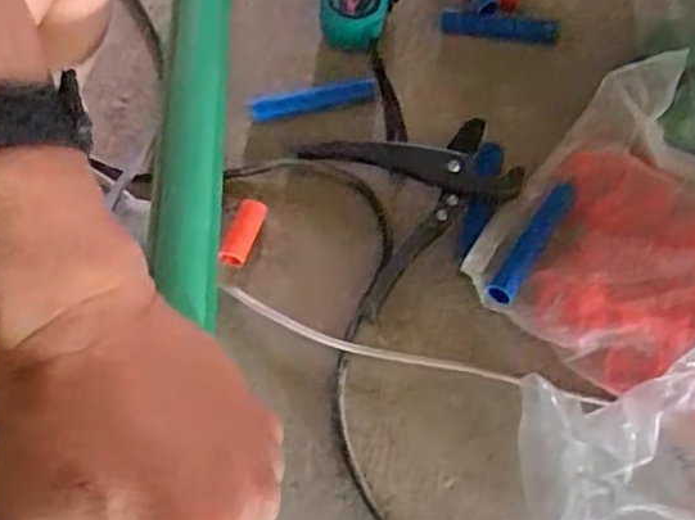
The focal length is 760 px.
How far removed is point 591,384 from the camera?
1.764ft

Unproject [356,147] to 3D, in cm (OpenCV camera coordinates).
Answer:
(0.7, -9.3, 62.9)

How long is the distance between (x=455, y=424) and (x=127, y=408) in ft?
1.168

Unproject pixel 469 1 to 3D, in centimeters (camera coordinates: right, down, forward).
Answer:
(10.8, -22.8, 67.2)

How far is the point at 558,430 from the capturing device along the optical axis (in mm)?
479

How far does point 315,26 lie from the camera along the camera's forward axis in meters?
0.691

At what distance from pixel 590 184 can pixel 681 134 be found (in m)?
0.084

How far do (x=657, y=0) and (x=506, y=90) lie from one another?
14.5 cm

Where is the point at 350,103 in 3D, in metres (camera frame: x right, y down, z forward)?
(0.002, -0.136, 0.661)

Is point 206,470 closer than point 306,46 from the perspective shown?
Yes

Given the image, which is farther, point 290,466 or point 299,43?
point 299,43

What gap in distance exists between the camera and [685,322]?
0.501m

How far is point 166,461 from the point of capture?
0.220m

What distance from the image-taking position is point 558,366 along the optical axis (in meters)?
0.549

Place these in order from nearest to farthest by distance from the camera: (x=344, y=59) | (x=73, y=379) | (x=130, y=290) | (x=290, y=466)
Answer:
(x=73, y=379) → (x=130, y=290) → (x=290, y=466) → (x=344, y=59)

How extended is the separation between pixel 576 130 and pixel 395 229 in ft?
0.552

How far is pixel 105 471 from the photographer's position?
214mm

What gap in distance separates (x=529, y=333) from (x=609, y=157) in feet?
0.522

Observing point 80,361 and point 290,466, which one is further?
point 290,466

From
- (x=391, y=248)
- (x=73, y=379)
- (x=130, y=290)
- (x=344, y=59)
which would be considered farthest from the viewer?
(x=344, y=59)

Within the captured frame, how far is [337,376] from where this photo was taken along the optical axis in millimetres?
559

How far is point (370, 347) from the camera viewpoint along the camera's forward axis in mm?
561
